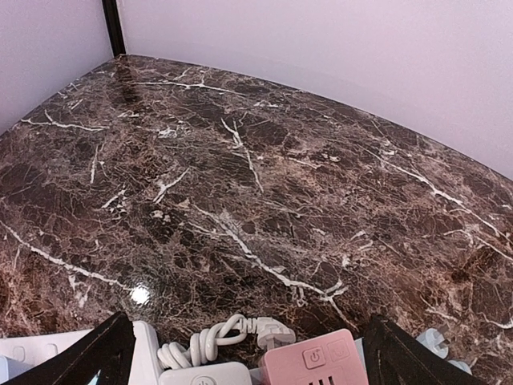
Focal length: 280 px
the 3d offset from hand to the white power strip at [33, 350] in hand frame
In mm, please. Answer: Left: 202 mm, down: 120 mm, forward: 29 mm
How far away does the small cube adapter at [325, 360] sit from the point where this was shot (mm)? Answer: Approximately 142 mm
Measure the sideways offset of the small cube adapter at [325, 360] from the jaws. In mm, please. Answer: Right: 46 mm
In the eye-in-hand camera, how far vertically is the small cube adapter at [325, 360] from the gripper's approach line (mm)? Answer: Down: 66 mm
